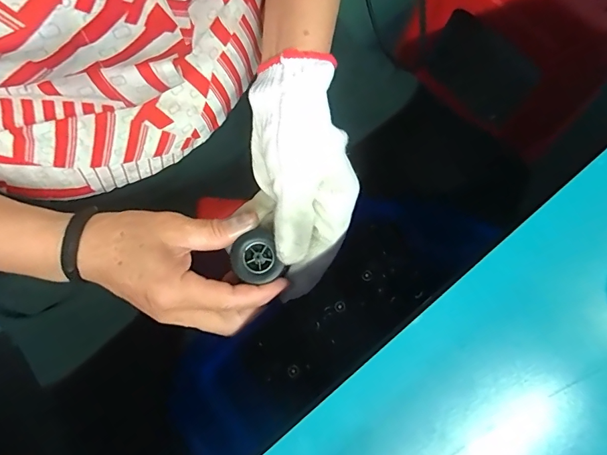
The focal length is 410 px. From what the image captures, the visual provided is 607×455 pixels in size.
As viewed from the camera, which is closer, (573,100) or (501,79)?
(573,100)

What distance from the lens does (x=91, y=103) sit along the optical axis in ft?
0.847

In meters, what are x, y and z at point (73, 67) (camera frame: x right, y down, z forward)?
(-0.109, -0.077, 0.207)

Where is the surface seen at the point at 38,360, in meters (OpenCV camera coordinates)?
(-0.275, 0.140, 0.466)

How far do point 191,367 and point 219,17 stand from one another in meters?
0.515

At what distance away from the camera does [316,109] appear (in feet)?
0.877

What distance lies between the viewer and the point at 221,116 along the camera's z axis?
1.046 feet

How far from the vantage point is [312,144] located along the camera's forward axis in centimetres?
26.6

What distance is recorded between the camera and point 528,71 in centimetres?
55.0

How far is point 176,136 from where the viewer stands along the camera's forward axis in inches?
11.81

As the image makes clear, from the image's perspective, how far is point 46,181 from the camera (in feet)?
0.988

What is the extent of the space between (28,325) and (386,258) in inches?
23.81

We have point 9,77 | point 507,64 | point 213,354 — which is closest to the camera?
point 9,77

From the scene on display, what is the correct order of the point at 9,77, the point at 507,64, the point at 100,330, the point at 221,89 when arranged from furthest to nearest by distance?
the point at 507,64 → the point at 100,330 → the point at 221,89 → the point at 9,77

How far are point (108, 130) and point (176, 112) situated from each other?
0.043m

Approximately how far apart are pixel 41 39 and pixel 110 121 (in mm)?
92

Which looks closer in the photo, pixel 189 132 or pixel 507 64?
pixel 189 132

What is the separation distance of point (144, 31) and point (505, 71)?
21.41 inches

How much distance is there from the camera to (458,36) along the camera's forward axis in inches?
23.42

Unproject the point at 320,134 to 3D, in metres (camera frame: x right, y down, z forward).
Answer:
(0.012, -0.061, 0.268)

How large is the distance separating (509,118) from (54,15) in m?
0.610

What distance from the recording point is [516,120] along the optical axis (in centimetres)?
60.3

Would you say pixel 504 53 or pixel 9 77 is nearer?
pixel 9 77
